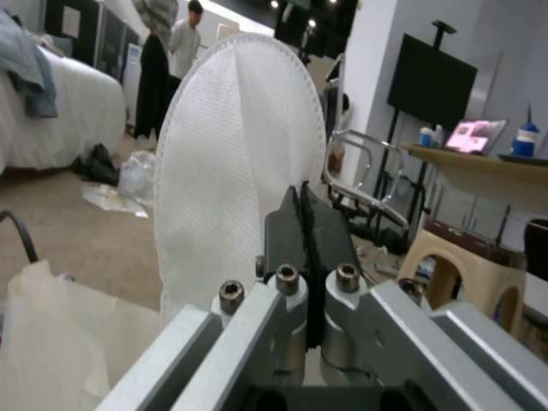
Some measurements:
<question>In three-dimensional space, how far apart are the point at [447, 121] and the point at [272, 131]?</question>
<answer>3.45 meters</answer>
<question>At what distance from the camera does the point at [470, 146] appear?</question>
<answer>1.75 meters</answer>
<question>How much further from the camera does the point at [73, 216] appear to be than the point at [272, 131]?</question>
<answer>1.17 meters</answer>
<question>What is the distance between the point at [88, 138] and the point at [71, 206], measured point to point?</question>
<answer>0.78 meters</answer>
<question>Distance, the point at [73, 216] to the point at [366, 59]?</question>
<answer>3.20 meters</answer>
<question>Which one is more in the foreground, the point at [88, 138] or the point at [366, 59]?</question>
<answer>the point at [88, 138]</answer>
